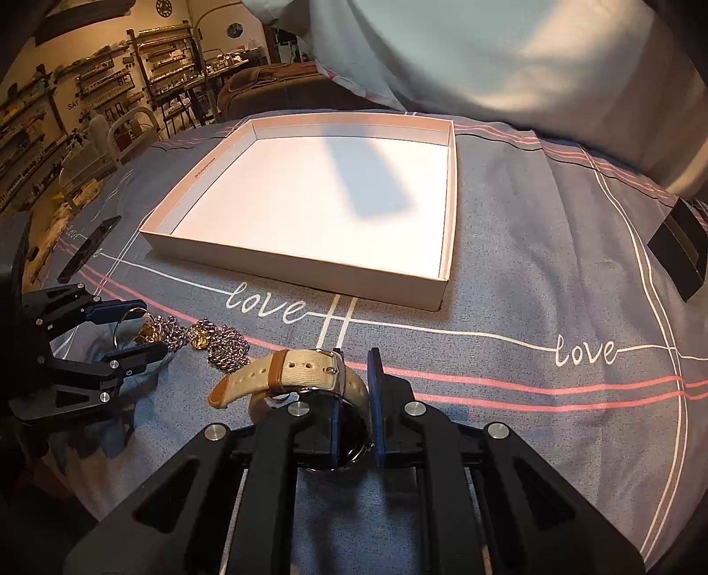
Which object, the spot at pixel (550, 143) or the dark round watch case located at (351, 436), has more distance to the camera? the spot at pixel (550, 143)
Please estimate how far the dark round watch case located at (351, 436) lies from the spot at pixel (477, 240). about 18.2 centimeters
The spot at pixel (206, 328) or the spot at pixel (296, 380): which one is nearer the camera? the spot at pixel (296, 380)
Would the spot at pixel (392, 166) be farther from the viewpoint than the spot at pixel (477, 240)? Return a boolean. true
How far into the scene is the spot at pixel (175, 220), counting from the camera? about 26.1 centimeters
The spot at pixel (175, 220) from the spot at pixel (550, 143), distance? about 53.3 centimeters
